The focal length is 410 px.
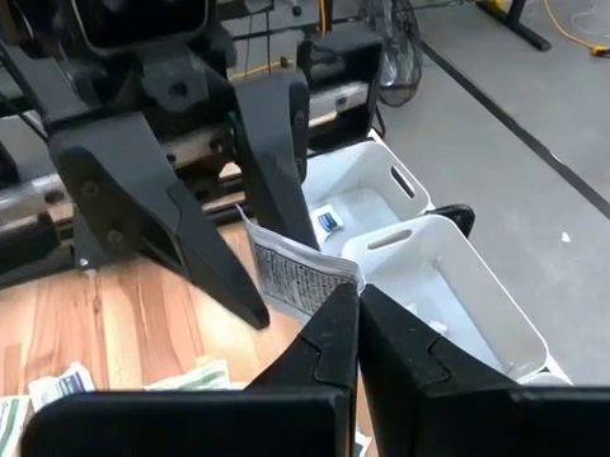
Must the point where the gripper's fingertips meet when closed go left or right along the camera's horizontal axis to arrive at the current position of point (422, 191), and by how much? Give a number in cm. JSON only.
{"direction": "right", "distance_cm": 13.1}

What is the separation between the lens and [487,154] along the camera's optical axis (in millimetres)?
1936

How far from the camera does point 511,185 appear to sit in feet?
5.921

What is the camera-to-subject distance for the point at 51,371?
1.453 ft

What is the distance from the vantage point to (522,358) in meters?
0.393

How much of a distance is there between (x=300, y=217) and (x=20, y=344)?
470 mm

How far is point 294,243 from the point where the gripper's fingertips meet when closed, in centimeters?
2.7

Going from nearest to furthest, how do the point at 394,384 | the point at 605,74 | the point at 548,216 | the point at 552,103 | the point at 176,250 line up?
the point at 394,384, the point at 176,250, the point at 548,216, the point at 552,103, the point at 605,74

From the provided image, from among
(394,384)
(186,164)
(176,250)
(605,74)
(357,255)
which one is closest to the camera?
(394,384)

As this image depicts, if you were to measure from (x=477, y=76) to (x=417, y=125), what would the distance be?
0.639 meters

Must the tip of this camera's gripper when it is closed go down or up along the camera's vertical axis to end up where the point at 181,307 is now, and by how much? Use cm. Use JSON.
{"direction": "down", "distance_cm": 7.5}

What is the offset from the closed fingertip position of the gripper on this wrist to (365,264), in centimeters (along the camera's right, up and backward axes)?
(5.7, -2.4, -37.5)

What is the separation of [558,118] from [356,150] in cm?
206.7

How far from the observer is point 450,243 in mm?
468

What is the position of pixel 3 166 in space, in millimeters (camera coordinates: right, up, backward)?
(-97, 20, -135)

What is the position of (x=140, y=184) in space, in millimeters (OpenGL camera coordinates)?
(-51, 14, -130)

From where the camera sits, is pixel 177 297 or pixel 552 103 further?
pixel 552 103

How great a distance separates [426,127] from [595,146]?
2.730 ft

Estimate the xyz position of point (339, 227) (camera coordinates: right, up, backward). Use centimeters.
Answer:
(4.8, 0.1, -55.8)

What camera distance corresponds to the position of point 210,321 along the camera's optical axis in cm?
47.6

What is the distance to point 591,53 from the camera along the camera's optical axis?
2.529 m

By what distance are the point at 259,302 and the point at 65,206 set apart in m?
0.084

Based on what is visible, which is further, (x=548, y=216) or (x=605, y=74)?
(x=605, y=74)

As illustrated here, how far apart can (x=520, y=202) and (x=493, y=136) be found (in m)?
0.447

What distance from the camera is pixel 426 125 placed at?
208.8 cm

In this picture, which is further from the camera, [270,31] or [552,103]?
[270,31]

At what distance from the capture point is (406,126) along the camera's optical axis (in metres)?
2.084
